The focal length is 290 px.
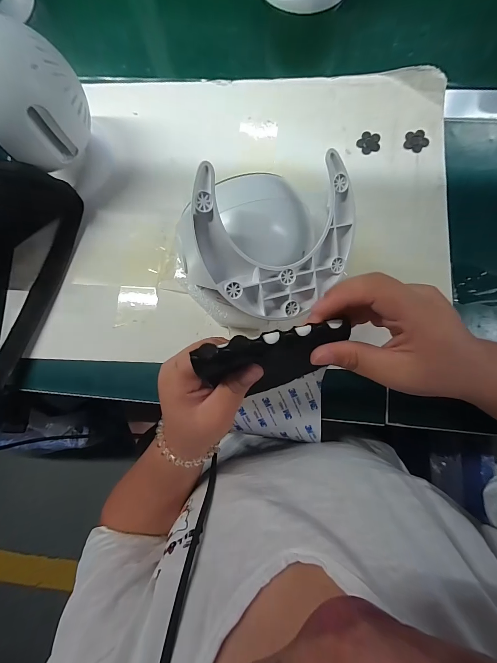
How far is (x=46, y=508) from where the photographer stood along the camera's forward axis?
4.409 ft

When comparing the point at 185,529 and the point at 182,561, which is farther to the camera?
the point at 185,529

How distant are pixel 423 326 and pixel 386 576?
162mm

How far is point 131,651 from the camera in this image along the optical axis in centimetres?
18.5

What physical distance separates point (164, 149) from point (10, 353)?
0.293 m

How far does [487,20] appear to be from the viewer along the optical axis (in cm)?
40.9

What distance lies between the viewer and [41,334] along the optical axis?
32.7 centimetres

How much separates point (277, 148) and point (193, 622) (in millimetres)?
437

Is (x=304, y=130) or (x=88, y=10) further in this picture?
(x=88, y=10)

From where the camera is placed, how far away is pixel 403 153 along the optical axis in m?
0.331

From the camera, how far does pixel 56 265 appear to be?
0.336 m

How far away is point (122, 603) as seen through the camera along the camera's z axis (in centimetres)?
21.3

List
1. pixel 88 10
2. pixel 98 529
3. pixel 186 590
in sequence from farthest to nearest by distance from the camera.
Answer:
pixel 88 10, pixel 98 529, pixel 186 590

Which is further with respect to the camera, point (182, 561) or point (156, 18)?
point (156, 18)

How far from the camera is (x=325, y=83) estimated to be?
1.146 ft

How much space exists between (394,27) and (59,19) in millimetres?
668

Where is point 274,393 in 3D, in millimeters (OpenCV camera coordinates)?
(25, 59, 278)

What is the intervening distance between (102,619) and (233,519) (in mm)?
109

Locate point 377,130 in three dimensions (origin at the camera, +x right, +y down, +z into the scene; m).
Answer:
(0.150, -0.234, 0.336)

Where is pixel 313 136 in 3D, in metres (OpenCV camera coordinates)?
(0.077, -0.230, 0.342)

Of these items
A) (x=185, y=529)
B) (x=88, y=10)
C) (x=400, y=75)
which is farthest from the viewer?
(x=88, y=10)

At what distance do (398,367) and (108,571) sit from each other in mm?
286

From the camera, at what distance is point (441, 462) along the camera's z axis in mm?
475
